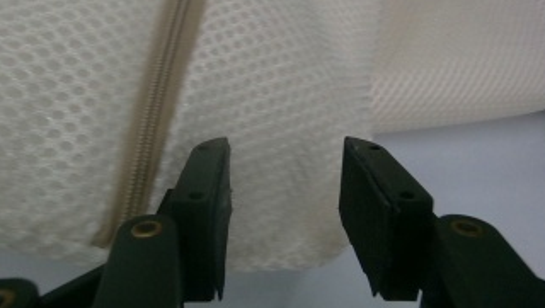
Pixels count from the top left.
[request] Which of the surface at 469,150 and the surface at 307,232 is at the greater distance from the camera?
[reply] Farther: the surface at 469,150
[request] Camera-to-surface at 46,111 range in meters?
[reply] About 0.101 m.
[request] What depth does the camera see the surface at 399,230 at in meters?
[reply] It's about 0.075 m away.
[request] How far does the camera sit from the surface at 108,302 in meters?
[reply] Looks like 0.052 m.
[request] Tell me how far it is between the surface at 276,126 and the surface at 46,111. [meters]
[reply] It's about 0.073 m.
[request] Does the surface at 276,126 sit beyond the 0.3 m mark from the camera?
[reply] no
